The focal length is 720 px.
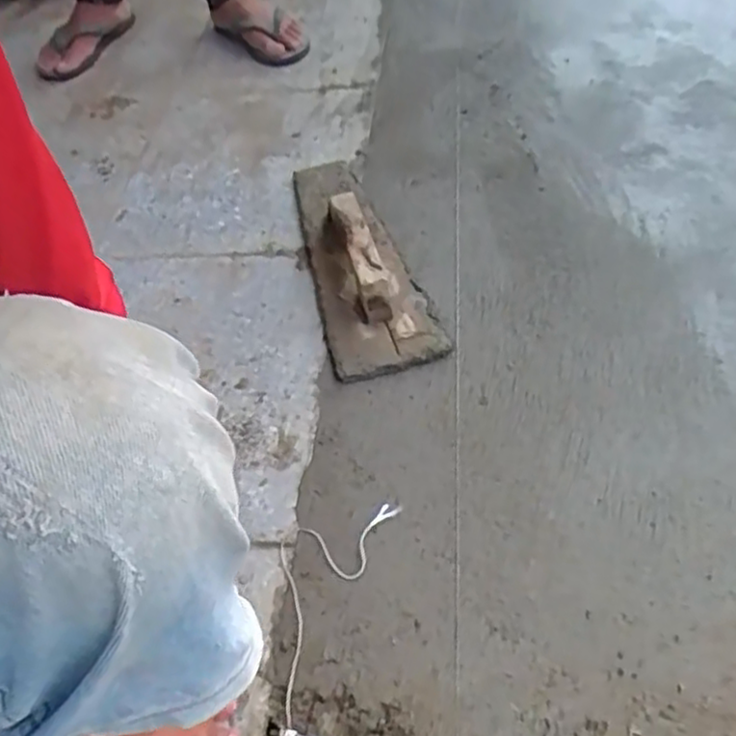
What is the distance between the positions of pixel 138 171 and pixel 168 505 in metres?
0.92

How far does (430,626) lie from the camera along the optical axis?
1.913 ft

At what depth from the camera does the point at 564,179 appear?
0.95 meters

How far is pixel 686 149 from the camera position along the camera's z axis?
38.39 inches

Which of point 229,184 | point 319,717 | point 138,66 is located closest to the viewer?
point 319,717

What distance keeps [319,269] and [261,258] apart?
0.272ft

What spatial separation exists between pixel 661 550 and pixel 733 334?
0.28 m

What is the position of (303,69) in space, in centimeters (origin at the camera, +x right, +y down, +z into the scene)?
(-10.7, -49.7, 120.2)

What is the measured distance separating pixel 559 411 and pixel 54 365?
56.5 cm

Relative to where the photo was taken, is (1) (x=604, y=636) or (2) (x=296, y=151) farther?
(2) (x=296, y=151)

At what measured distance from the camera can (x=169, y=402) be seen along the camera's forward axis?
0.23 meters

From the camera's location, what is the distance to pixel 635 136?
3.282 feet

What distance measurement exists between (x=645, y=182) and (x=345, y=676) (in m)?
0.72

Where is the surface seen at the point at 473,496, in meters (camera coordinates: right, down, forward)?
(0.096, 0.117, 0.657)

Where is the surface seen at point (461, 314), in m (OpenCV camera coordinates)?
(0.104, -0.059, 0.799)

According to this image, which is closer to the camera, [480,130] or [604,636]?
[604,636]

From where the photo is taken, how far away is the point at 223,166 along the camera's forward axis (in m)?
1.05

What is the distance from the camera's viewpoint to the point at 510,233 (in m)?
0.88

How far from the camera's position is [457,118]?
1.05 metres

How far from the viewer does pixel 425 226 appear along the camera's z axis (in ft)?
2.96

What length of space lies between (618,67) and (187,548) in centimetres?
112.2

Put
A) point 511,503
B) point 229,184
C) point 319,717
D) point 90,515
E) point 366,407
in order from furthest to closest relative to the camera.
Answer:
point 229,184 → point 366,407 → point 511,503 → point 319,717 → point 90,515

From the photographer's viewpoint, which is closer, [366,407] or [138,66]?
[366,407]
